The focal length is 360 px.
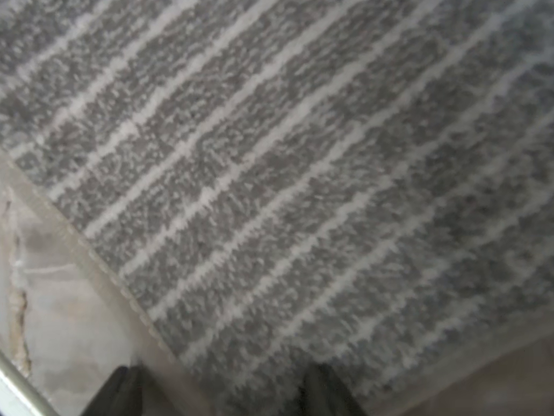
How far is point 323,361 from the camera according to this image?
0.328 ft

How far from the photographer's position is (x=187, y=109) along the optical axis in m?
0.084

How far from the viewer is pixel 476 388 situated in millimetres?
106

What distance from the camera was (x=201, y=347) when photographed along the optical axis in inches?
3.80

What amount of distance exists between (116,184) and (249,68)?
0.140 feet

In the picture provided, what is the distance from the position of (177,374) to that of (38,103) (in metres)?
0.075

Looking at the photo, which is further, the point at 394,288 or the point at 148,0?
the point at 394,288

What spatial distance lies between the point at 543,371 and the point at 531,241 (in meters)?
0.032

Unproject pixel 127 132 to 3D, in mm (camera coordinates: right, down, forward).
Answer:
(-37, -17, 84)

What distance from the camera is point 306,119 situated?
3.47 inches

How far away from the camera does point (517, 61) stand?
9.1 centimetres

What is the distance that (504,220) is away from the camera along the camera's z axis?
9.8 centimetres

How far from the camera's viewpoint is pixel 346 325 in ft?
0.326

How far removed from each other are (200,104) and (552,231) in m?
0.090

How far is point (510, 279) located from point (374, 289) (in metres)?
0.033

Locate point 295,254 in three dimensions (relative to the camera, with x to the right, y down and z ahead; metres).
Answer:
(0.004, 0.011, 0.095)

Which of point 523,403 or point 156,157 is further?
point 523,403

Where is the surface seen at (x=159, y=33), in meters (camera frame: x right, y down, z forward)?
(-0.028, -0.039, 0.080)

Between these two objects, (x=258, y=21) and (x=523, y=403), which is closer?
(x=258, y=21)

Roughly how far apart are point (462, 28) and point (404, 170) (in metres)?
0.033

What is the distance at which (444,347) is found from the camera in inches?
4.06
